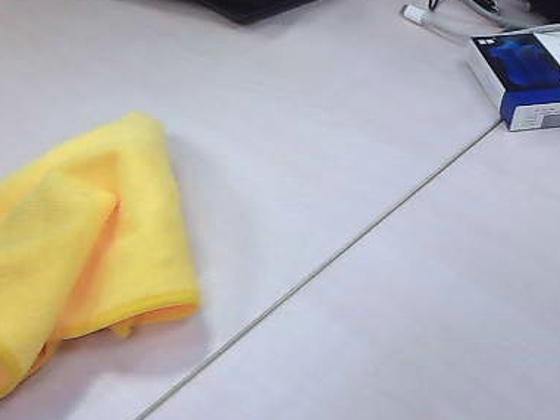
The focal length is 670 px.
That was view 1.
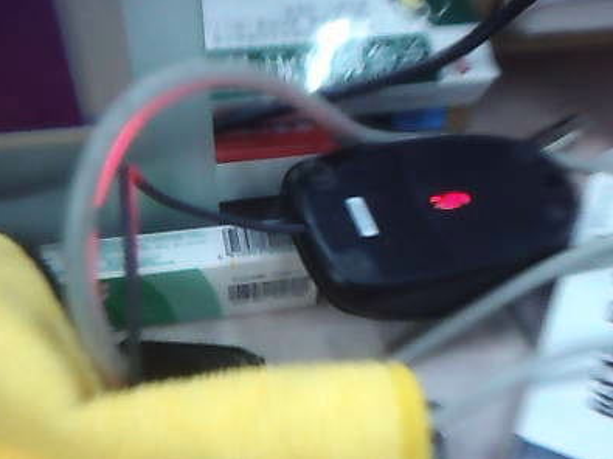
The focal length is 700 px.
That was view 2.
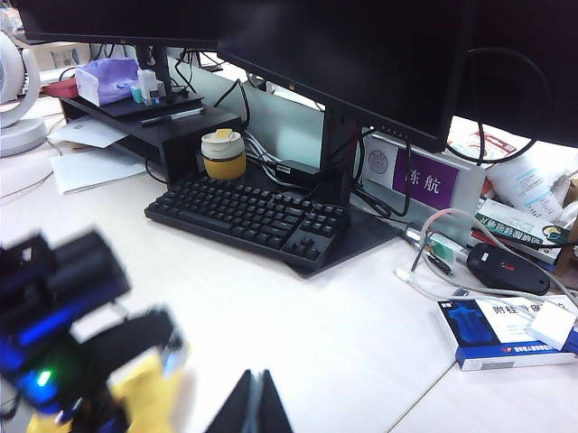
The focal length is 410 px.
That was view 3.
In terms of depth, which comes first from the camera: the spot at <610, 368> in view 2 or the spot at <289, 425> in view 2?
The spot at <289, 425> in view 2.

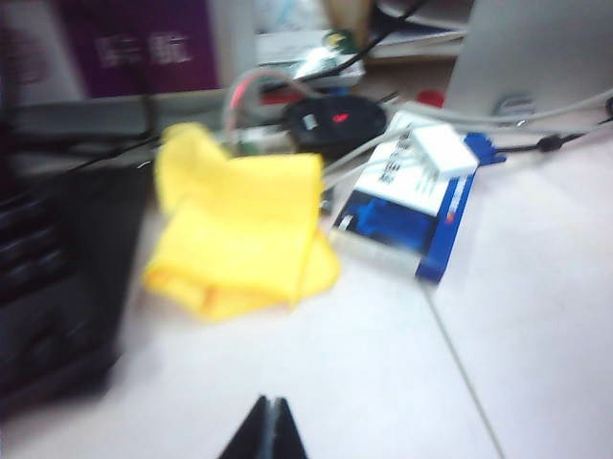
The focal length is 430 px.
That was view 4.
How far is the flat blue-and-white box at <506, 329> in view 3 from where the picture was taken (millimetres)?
520 mm.

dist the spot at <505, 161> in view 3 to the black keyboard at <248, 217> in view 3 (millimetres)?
428 mm.

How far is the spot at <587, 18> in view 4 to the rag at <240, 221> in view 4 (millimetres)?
384 mm.

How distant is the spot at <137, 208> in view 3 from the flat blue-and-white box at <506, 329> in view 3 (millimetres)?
666 mm.

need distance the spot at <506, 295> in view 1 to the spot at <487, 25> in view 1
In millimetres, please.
307 mm.

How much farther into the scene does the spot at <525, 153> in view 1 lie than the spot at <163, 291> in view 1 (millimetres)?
117 mm.

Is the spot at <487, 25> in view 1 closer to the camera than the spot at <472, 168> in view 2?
No.

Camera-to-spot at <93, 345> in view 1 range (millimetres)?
340 mm.

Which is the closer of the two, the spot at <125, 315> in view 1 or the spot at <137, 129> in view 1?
The spot at <125, 315> in view 1.

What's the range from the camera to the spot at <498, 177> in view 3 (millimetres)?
682 mm.

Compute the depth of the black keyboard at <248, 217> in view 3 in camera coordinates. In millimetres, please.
705 mm.

